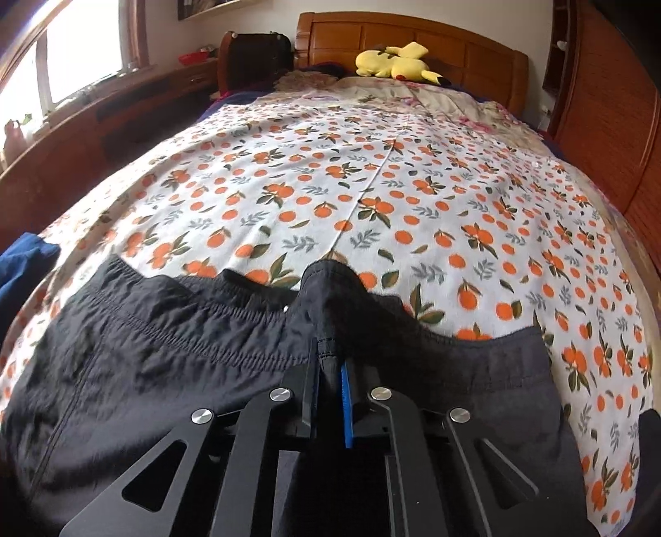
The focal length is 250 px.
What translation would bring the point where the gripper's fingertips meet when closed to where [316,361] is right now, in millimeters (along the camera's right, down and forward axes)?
(-7, -4, -29)

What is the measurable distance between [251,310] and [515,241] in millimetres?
340

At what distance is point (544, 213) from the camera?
33.9 cm

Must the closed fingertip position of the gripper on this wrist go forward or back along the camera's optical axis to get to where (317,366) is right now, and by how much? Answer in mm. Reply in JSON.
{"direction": "back", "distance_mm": 33}

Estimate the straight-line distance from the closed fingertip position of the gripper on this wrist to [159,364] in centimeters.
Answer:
11.8

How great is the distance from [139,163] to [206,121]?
333 millimetres

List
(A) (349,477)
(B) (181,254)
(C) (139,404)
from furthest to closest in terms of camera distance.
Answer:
(B) (181,254) > (C) (139,404) > (A) (349,477)

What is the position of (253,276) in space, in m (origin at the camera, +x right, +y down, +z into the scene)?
(-0.075, -0.005, 0.239)

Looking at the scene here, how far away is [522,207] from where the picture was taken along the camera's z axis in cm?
34.3

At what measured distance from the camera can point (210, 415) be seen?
0.063 metres

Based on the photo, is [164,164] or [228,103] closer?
[164,164]

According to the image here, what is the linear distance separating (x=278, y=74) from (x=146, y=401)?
1555 mm

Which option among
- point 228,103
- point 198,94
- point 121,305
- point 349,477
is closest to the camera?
point 349,477

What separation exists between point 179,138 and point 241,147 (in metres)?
0.345

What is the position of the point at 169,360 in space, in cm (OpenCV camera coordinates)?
(-10.8, 5.3, 13.9)

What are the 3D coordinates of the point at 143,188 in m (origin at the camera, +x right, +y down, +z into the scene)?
(-0.330, -0.162, 0.336)

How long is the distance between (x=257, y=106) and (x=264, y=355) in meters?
0.941

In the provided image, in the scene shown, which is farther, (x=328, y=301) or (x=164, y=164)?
(x=164, y=164)

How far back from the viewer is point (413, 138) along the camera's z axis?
0.492 meters

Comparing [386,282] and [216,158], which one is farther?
[216,158]

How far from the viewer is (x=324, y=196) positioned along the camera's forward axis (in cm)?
32.8

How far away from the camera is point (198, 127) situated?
630 millimetres

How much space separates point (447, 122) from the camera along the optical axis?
2.073ft

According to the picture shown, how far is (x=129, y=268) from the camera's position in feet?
0.672

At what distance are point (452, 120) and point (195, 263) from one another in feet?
3.017

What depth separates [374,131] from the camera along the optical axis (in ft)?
1.739

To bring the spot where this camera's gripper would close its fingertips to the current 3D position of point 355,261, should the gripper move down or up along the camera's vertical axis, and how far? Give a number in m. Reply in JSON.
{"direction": "up", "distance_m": 0.056}
